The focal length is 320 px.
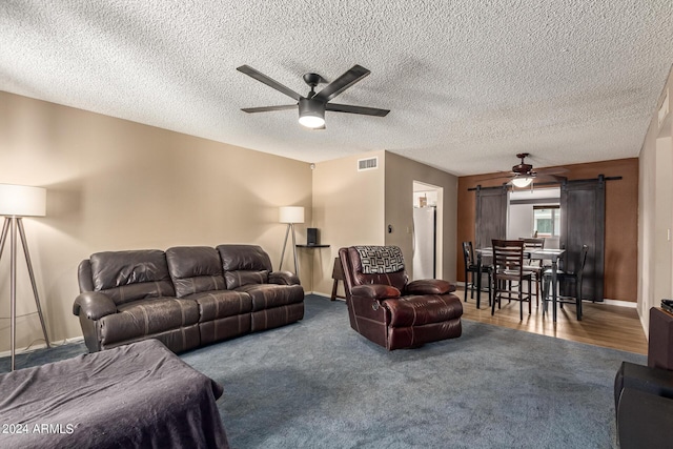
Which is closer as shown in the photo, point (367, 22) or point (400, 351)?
point (367, 22)

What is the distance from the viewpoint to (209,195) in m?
4.42

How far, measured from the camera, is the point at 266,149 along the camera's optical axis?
4.92 meters

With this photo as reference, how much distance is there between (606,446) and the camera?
5.60 ft

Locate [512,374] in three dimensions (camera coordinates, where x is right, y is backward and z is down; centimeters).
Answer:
(142, -254, 121)

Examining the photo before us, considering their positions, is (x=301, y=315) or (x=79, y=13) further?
(x=301, y=315)

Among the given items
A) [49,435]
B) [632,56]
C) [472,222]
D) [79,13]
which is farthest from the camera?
[472,222]

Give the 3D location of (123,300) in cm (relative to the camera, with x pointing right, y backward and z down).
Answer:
(-209, -309, 74)

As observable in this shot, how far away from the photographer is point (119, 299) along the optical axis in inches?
121

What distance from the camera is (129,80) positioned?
2.66 metres

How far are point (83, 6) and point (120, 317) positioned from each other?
2232mm

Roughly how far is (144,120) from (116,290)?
1.95 m

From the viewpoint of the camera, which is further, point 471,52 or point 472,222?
point 472,222

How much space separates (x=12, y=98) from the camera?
298 cm

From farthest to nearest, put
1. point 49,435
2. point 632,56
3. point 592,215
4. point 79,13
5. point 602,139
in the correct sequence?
1. point 592,215
2. point 602,139
3. point 632,56
4. point 79,13
5. point 49,435

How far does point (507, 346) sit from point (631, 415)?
1.88 m

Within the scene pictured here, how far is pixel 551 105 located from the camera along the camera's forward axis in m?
3.06

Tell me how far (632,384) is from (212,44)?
3.09 m

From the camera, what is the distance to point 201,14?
1.83 m

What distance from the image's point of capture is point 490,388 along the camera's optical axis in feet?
7.61

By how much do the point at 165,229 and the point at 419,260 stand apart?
15.7 feet

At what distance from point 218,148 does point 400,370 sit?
3710 mm

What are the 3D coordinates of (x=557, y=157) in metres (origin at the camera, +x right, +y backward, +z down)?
(3.61, -5.15, -1.10)
